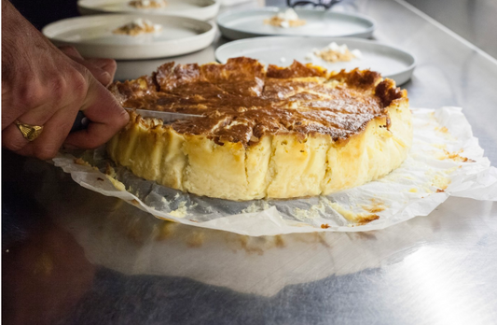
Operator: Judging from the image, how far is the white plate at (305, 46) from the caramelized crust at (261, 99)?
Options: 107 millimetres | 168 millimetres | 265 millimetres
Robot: 265 millimetres
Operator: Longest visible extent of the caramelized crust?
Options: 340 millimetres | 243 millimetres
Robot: 243 millimetres
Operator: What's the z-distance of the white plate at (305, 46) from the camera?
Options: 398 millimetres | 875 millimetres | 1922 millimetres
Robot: 875 millimetres
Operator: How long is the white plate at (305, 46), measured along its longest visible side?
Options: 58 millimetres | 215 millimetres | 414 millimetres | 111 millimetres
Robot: 215 millimetres
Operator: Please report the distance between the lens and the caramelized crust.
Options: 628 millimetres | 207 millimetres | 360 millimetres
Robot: 628 millimetres
